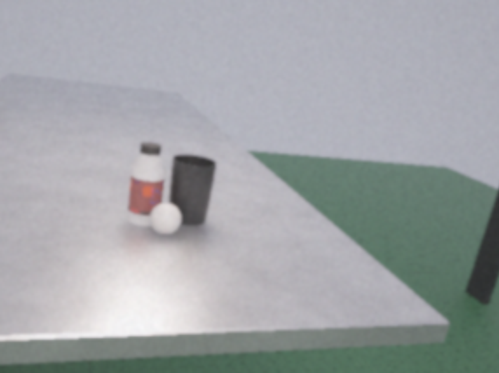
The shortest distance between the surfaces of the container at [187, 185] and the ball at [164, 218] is 0.020m.
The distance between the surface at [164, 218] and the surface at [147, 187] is 0.057m.
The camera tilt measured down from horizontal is 17 deg.
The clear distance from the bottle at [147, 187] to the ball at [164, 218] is 0.008m.
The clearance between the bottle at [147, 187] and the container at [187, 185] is 0.011m.
